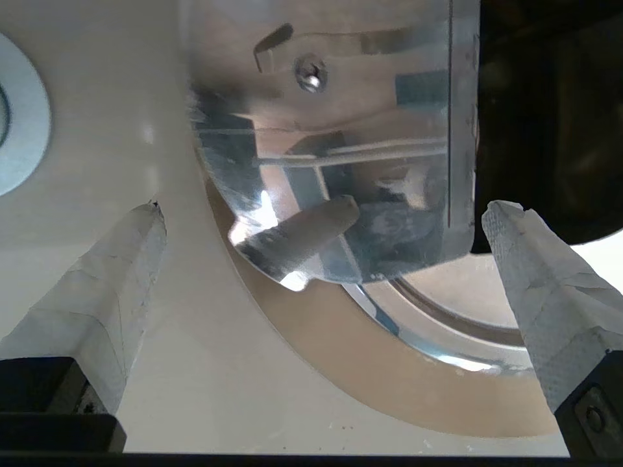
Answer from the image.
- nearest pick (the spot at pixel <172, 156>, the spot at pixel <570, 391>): The spot at pixel <570, 391>.
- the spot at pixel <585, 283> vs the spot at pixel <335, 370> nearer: The spot at pixel <585, 283>.
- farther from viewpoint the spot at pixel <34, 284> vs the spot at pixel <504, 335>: The spot at pixel <504, 335>.
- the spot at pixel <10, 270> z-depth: 0.147 m.
